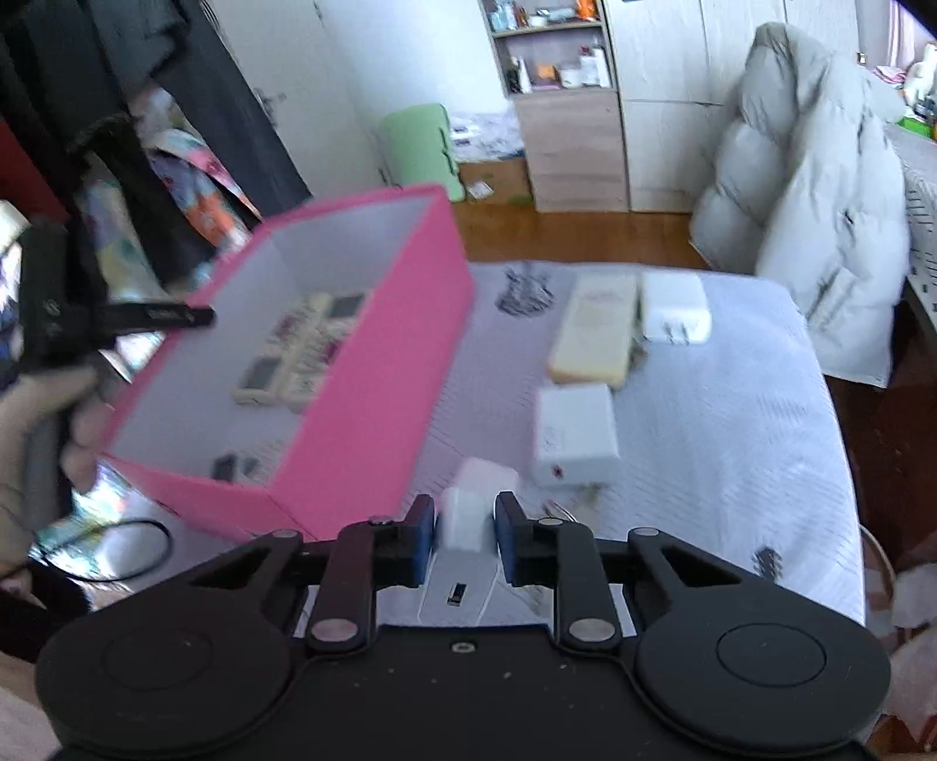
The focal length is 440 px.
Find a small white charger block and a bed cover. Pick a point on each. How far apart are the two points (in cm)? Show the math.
Small white charger block: pixel (577, 437), depth ≈ 23.2 cm
Bed cover: pixel (733, 455), depth ≈ 23.3 cm
Difference across the image ≈ 10.6 cm
Depth difference = 23.3 - 23.2 = 0.1 cm
Distance = sqrt(difference across the image^2 + depth difference^2) = sqrt(10.6^2 + 0.1^2) = 10.6 cm
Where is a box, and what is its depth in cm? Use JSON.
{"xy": [505, 178], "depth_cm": 195.2}
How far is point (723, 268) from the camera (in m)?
0.78
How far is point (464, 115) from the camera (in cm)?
186.8
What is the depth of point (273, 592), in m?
0.07
